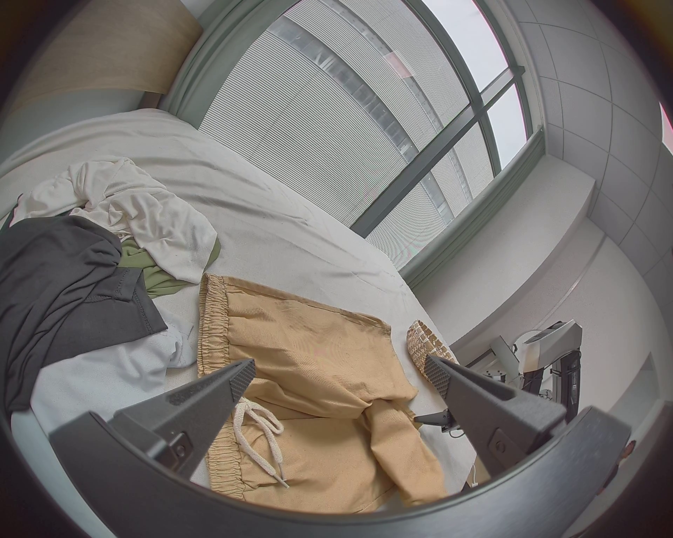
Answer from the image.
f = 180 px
Of the two, pixel (460, 250) and pixel (344, 213), the one nearest the camera is pixel (344, 213).
From pixel (264, 274) to pixel (180, 260) it is 16.0 centimetres.
Pixel (217, 184) has a depth from the camera of 43.6 centimetres.
